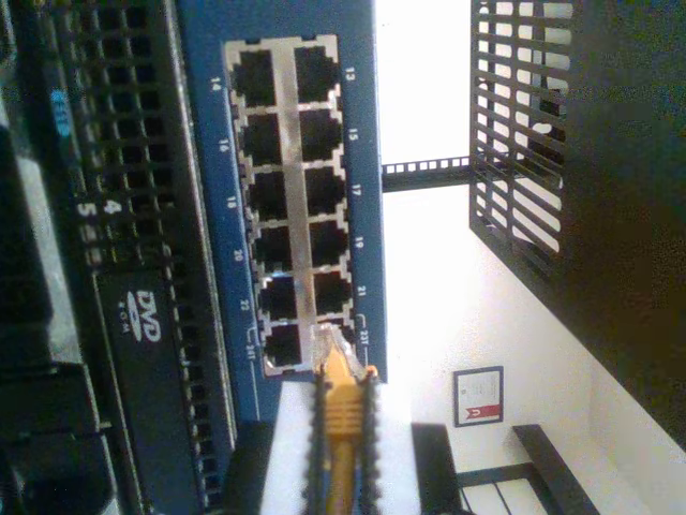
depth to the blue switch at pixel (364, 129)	0.16 m.
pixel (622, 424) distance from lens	3.98 m.
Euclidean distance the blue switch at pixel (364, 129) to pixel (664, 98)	0.20 m.
